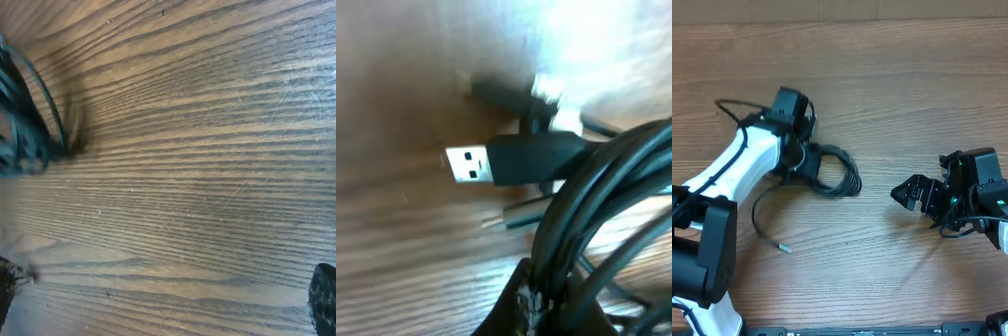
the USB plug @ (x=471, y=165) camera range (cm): 11.1
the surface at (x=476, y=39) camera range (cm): 10.4
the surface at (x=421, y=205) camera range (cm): 11.9
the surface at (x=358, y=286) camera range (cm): 12.8
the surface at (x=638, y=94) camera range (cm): 11.0
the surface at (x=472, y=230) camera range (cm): 12.3
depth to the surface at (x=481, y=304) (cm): 13.2
